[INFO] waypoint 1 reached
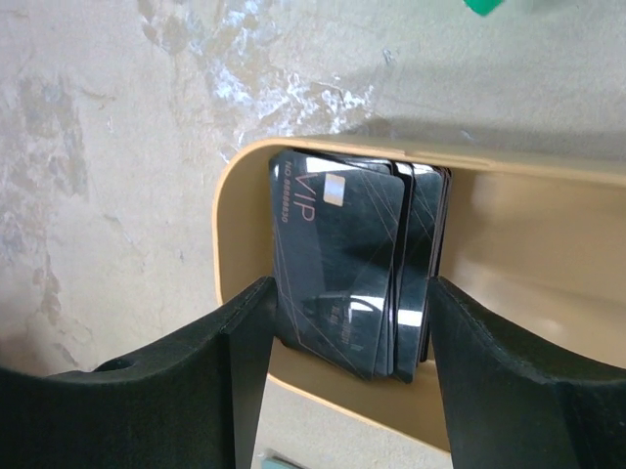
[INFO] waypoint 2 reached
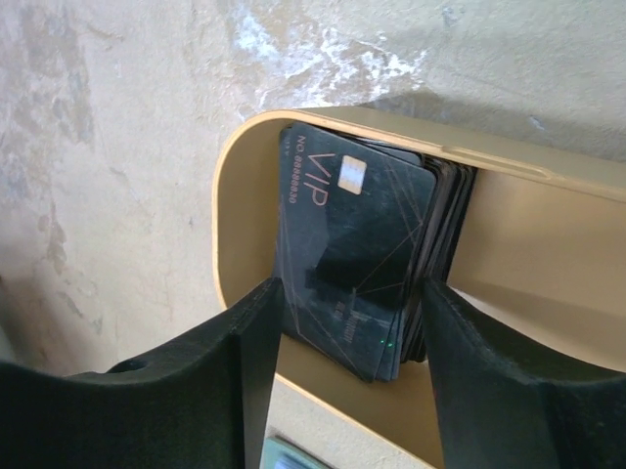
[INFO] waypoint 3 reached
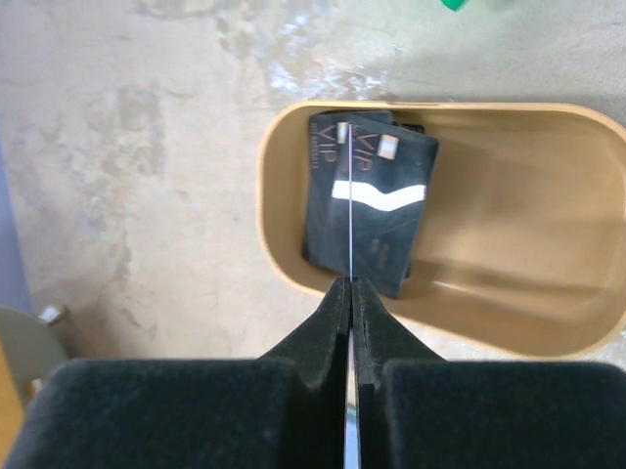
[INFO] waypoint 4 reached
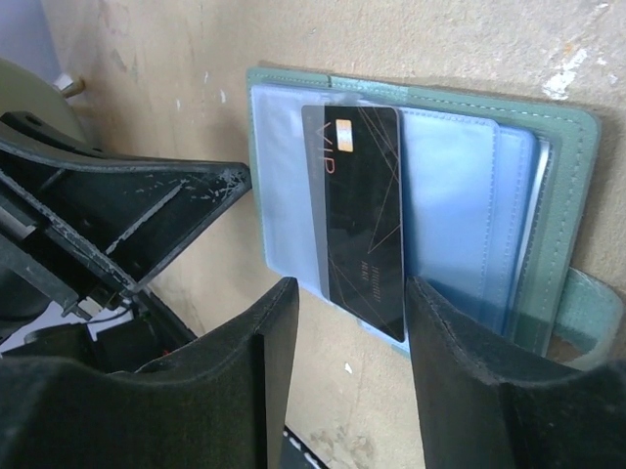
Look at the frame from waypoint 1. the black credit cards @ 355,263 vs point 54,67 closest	black credit cards @ 355,263
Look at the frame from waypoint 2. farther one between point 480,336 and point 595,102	point 595,102
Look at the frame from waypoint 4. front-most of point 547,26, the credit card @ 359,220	point 547,26
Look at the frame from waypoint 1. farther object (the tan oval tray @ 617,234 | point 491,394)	tan oval tray @ 617,234
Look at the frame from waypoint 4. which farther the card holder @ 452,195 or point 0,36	point 0,36
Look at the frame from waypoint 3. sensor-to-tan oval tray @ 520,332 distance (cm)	18
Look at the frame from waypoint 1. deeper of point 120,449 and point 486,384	point 486,384
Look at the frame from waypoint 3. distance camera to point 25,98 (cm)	55
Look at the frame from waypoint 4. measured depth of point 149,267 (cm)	22
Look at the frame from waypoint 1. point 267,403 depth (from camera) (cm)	26
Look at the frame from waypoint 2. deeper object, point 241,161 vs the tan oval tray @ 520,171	point 241,161
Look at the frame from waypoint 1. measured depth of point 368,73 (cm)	17
